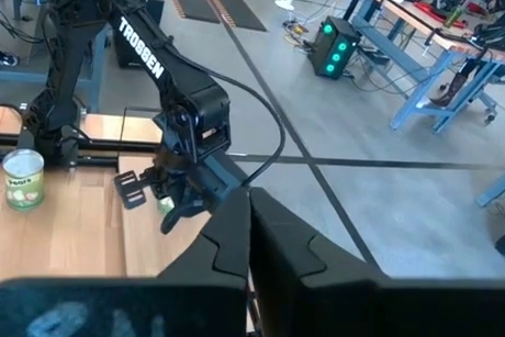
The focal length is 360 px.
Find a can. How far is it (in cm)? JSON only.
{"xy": [23, 163], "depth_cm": 64.4}
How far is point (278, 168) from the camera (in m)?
2.420
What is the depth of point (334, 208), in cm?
226.4
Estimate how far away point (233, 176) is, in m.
0.468
